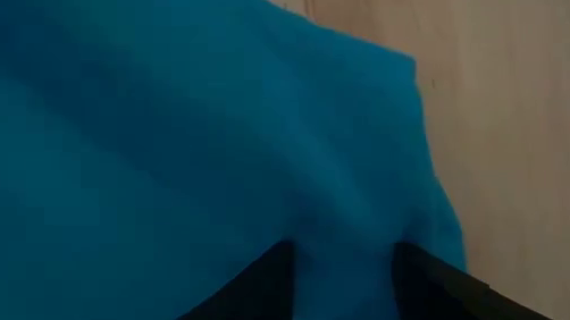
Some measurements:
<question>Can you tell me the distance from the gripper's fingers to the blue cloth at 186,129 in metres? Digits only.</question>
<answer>0.062</answer>
